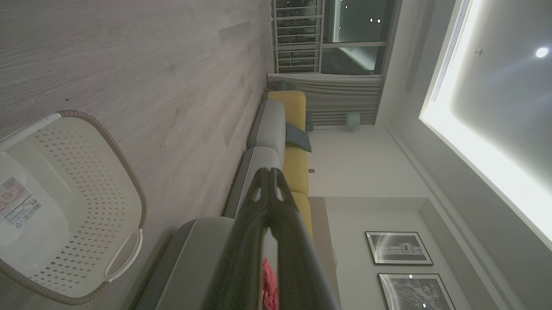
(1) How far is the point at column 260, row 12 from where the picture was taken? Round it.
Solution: Around 337 centimetres.
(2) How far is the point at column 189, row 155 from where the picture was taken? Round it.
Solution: Around 102 centimetres.
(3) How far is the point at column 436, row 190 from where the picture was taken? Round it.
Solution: Around 299 centimetres.
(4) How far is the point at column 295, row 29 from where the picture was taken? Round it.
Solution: Around 398 centimetres.
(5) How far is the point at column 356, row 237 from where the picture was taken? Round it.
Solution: Around 268 centimetres.
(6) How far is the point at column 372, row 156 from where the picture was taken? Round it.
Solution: Around 370 centimetres.
